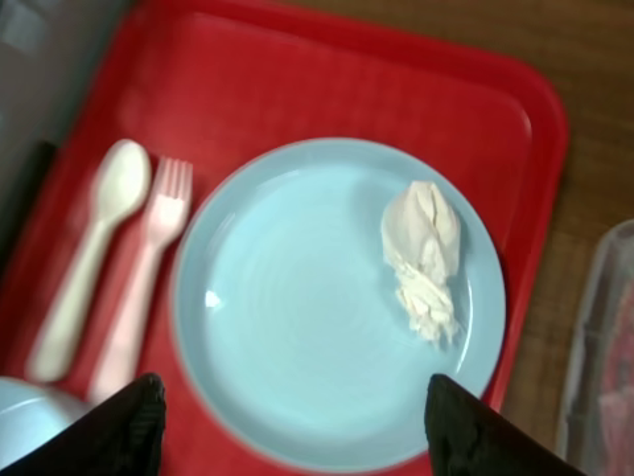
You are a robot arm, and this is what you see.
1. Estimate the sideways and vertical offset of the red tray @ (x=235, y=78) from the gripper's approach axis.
left: 4.3 centimetres / up: 4.8 centimetres
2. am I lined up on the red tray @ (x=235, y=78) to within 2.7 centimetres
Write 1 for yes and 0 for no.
0
